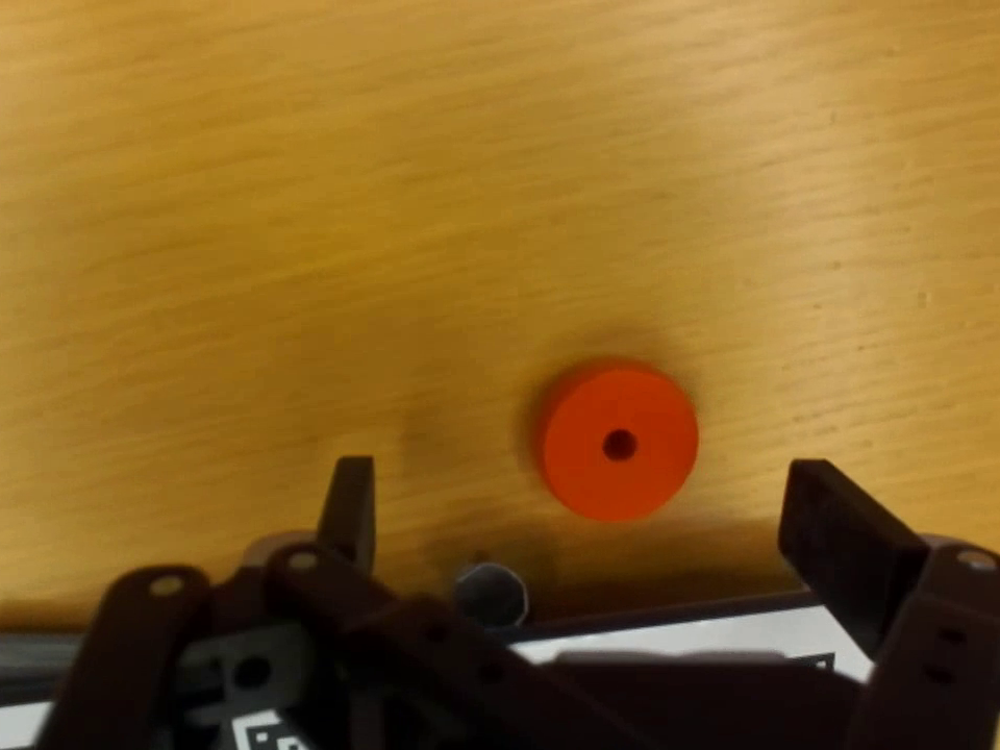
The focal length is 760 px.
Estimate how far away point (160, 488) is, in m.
0.177
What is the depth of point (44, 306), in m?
0.164
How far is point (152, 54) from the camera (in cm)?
15.3
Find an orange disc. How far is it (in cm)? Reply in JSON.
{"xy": [617, 430], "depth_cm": 17.5}
